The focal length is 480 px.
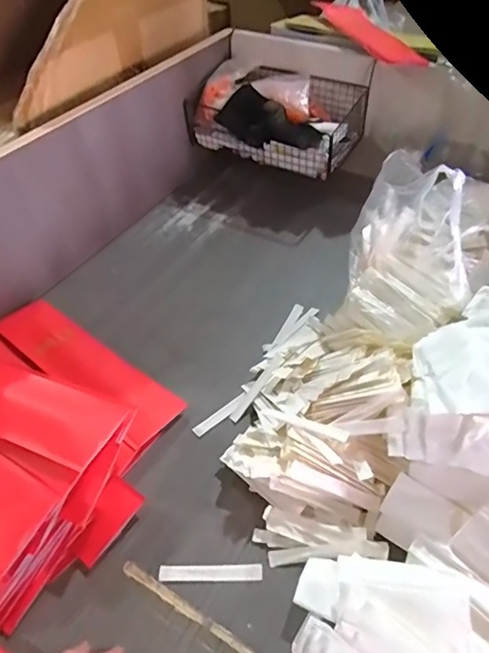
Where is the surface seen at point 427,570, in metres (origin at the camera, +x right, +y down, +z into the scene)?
(0.149, 0.200, 0.394)

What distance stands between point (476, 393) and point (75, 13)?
672 mm

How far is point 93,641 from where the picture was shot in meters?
0.401

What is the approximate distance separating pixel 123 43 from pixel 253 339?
504 mm

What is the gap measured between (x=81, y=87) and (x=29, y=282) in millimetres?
293

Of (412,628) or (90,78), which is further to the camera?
(90,78)

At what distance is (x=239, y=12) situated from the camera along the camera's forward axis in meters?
1.852

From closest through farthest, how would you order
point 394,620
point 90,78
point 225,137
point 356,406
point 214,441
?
point 394,620
point 356,406
point 214,441
point 90,78
point 225,137

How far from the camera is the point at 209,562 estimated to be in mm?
440

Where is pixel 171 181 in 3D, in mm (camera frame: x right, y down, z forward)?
(-127, -253, 841)

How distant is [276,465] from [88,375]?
0.249 metres

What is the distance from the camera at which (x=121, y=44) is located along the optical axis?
73.3 centimetres

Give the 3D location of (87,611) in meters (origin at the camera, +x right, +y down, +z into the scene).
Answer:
(-0.136, 0.248, 0.419)

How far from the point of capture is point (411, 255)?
24.16 inches

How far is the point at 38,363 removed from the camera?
1.904 feet

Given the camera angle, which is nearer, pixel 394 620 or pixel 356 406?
pixel 394 620

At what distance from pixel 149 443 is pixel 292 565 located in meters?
0.191

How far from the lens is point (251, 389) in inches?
22.09

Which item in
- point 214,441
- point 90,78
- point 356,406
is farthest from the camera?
point 90,78

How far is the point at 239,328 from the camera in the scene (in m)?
0.632

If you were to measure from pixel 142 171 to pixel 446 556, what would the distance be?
64.7 centimetres

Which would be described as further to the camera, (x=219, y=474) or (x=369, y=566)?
(x=219, y=474)

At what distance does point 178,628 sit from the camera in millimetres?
409
